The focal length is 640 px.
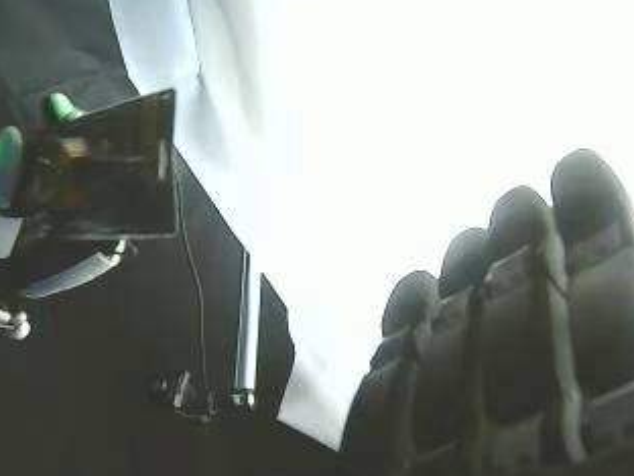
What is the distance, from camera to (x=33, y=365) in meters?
0.751

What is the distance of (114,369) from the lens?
2.541 feet

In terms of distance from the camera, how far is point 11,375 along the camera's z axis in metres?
0.745

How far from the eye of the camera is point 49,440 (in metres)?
0.759

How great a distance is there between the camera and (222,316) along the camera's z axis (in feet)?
2.466

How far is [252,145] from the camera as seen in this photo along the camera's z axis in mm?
691
